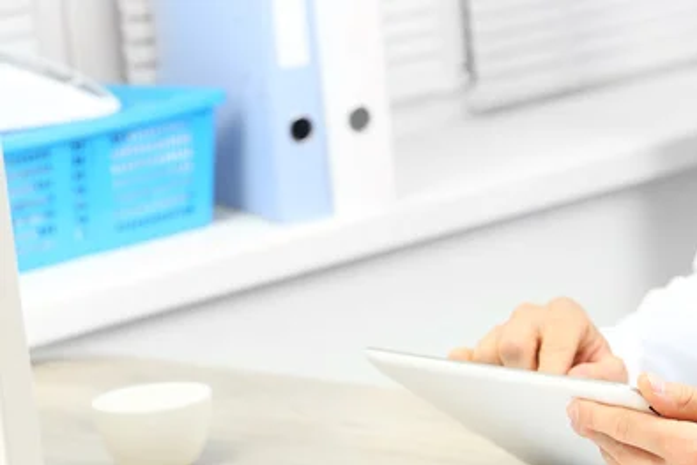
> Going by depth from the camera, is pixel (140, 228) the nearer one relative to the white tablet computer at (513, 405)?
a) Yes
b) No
b) No
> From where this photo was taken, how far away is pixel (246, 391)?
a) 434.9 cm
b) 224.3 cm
b) 224.3 cm
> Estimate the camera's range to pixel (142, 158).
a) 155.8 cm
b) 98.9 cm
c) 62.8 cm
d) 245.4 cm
d) 245.4 cm
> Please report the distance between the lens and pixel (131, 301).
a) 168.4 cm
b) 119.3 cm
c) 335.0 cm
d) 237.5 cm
d) 237.5 cm
